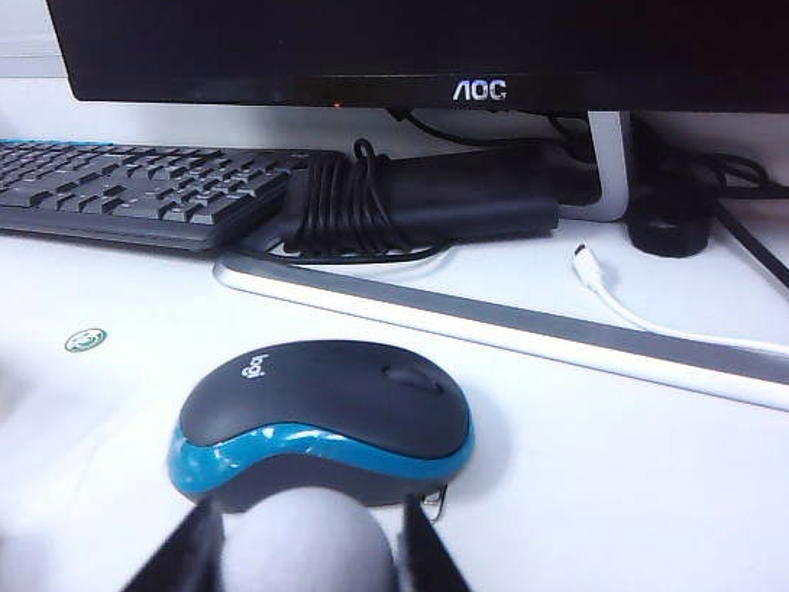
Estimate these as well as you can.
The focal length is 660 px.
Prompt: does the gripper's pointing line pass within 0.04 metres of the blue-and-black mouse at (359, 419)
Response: No.

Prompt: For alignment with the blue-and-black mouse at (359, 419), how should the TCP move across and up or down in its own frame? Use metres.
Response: Go 0.003 metres right and 0.061 metres down.

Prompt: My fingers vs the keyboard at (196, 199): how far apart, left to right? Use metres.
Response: 0.101 metres left, roughly.

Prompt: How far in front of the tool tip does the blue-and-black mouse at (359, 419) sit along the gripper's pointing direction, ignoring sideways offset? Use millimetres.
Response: 75 millimetres.

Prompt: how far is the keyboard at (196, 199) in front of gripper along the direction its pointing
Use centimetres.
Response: 27.4 centimetres along the approach axis.

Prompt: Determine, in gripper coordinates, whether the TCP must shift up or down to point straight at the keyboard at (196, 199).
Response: Move the gripper down.

